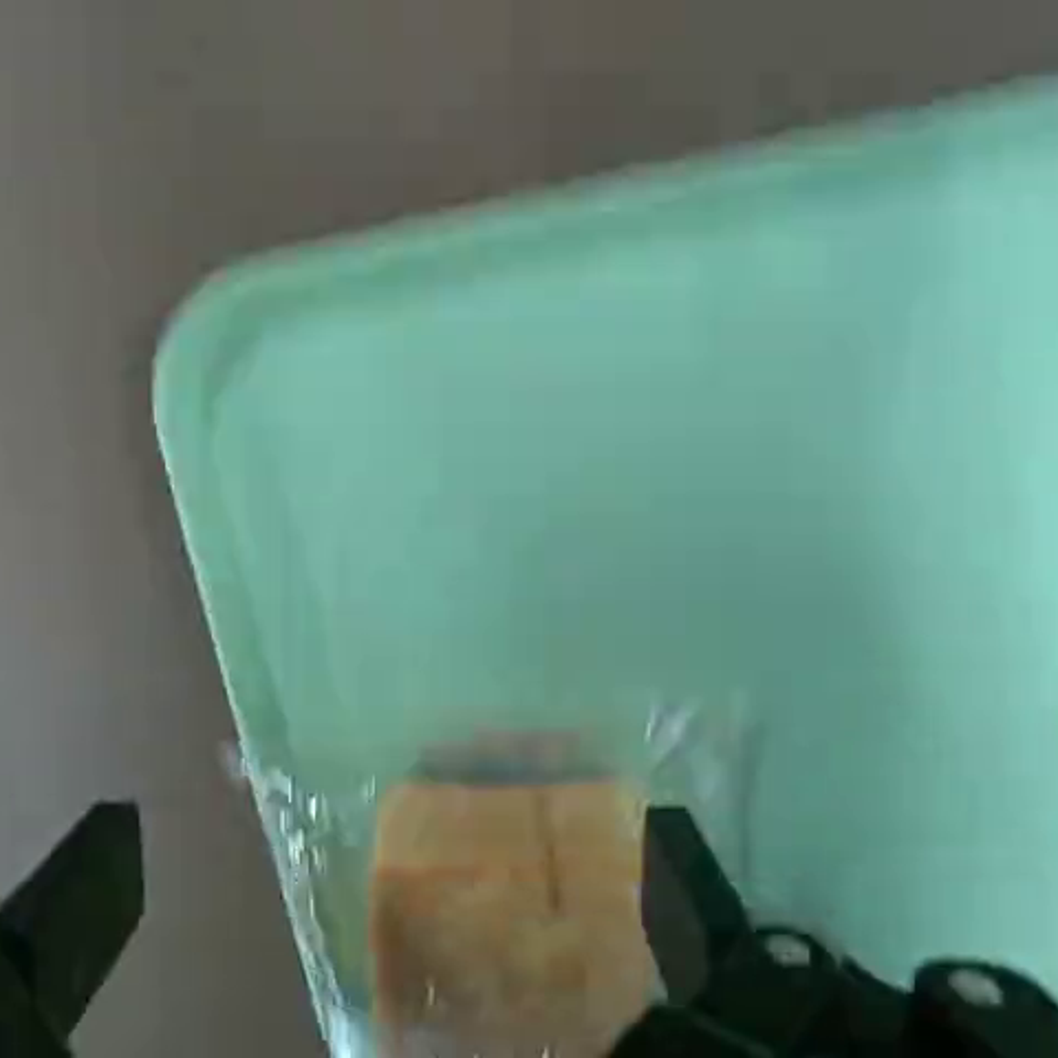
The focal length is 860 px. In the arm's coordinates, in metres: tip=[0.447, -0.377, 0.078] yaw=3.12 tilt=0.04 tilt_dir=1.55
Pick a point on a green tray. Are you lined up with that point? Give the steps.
Green tray: pixel (770, 424)
Going straight down, the gripper lands at: (416, 680)
Offset right in the picture ~ 0.092 m
Offset up in the picture ~ 0.068 m
Picture right, in the arm's axes = (cos(yaw), sin(yaw)) = (cos(3.12), sin(3.12)) = (-1.000, 0.022)
Picture up, in the arm's axes = (-sin(yaw), cos(yaw)) = (-0.022, -1.000)
Move = offset right * picture right + offset up * picture up = 0.092 * (-1.000, 0.022) + 0.068 * (-0.022, -1.000) = (-0.093, -0.066) m
Target = tip + move = (0.447, -0.377) + (-0.093, -0.066) = (0.354, -0.443) m
Length of the move = sqrt((-0.093)**2 + (-0.066)**2) = 0.114 m
Lined up (within 0.02 m)? 0.114 >= 0.02, so no
